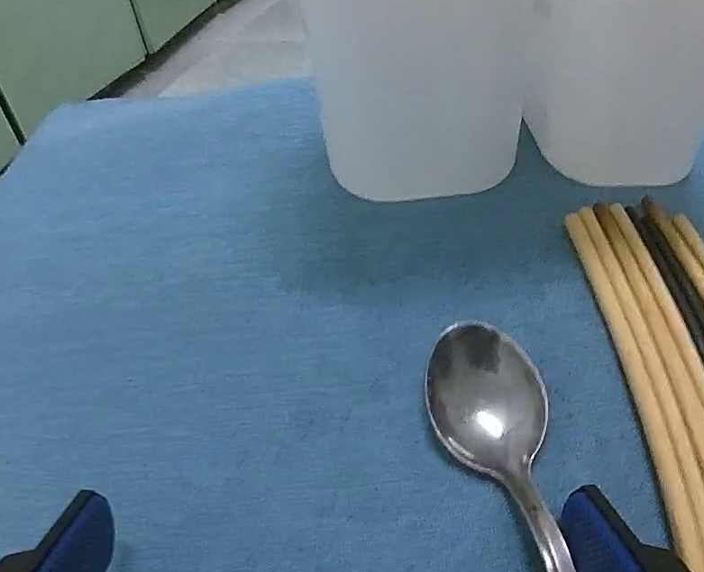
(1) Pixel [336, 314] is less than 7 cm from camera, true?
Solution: no
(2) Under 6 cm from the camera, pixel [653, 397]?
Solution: no
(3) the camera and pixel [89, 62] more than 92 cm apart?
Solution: yes
